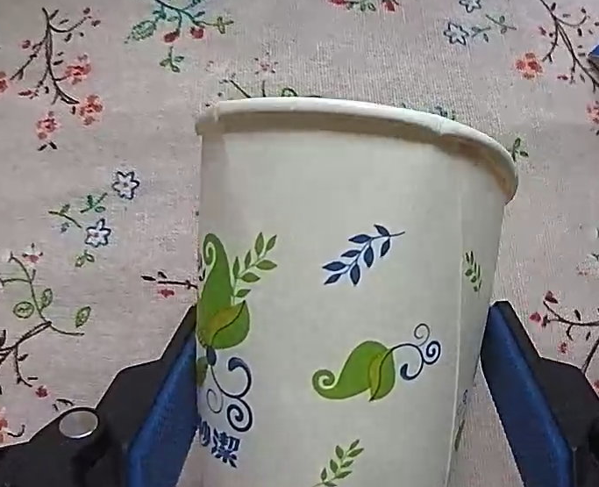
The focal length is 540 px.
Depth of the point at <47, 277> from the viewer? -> About 6 inches.
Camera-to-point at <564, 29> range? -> About 7 inches.
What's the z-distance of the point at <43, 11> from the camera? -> About 7 inches.
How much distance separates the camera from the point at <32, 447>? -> About 3 inches.
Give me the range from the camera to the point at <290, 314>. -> About 3 inches.
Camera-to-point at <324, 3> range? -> About 7 inches.
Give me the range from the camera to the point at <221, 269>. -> About 4 inches.
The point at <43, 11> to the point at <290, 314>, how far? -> About 7 inches.
